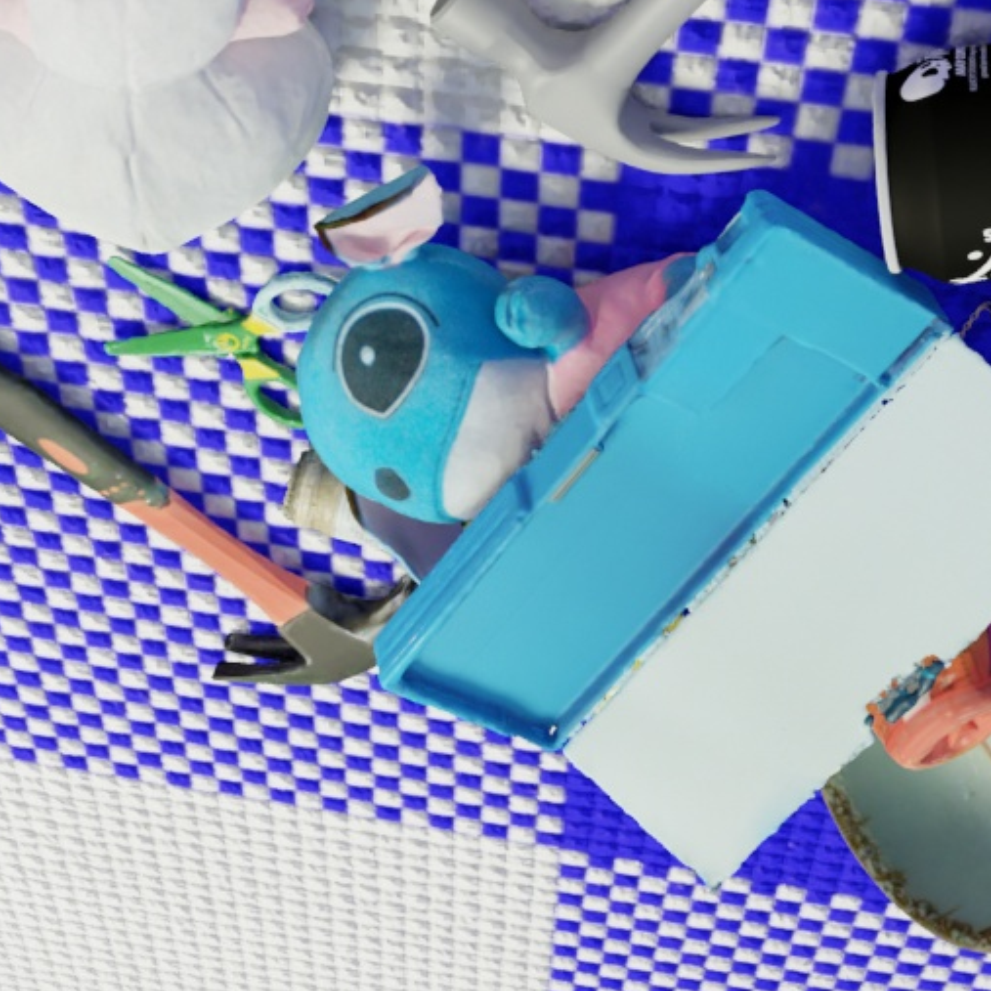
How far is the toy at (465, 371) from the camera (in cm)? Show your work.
Endpoints: (691, 255), (412, 578)
True size: about 16.8 cm
Apparent size = sqrt((691 - 412)^2 + (578 - 255)^2) = 427 px
Focal length: about 1790 px
Depth = focal length * true size / apparent size = 1790 * 16.8 / 427 = 70.4 cm
